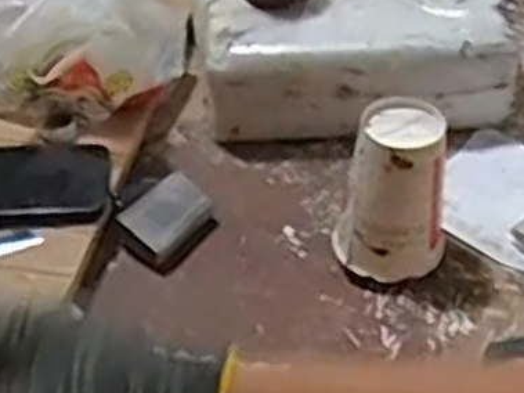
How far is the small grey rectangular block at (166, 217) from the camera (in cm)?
82.4
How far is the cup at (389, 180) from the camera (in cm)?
76.8
